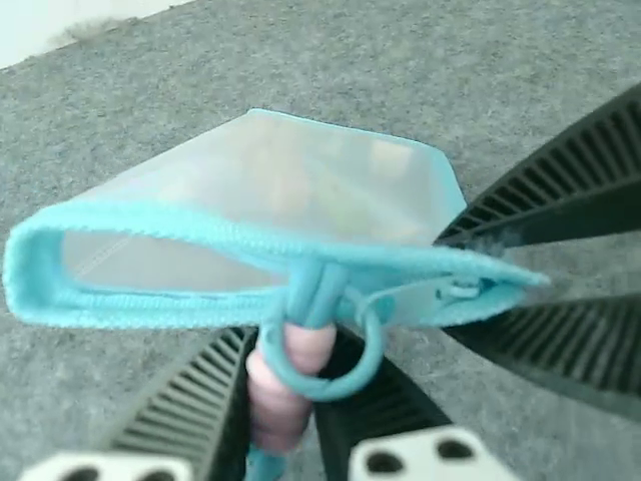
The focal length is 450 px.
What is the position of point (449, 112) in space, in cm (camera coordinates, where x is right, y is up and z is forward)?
(7.5, 7.5, 26.2)

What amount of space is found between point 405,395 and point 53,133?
0.965 feet

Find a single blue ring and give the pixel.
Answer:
(345, 381)

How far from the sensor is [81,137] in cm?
28.8

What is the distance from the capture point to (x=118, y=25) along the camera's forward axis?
13.71 inches

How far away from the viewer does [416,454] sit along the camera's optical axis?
7.1cm

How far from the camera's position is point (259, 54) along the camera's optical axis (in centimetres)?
30.5

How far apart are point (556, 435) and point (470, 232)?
0.337ft

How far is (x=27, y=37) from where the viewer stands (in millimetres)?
338

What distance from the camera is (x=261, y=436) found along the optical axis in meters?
0.10

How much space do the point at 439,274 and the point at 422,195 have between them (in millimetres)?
119

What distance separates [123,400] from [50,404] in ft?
0.11

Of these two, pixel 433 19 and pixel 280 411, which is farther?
pixel 433 19

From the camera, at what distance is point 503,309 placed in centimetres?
11.2

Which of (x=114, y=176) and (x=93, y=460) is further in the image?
(x=114, y=176)

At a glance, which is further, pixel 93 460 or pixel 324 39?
pixel 324 39

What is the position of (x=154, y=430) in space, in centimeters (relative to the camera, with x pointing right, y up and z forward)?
(-2.9, -3.4, 8.1)

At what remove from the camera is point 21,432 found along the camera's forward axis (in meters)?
0.20
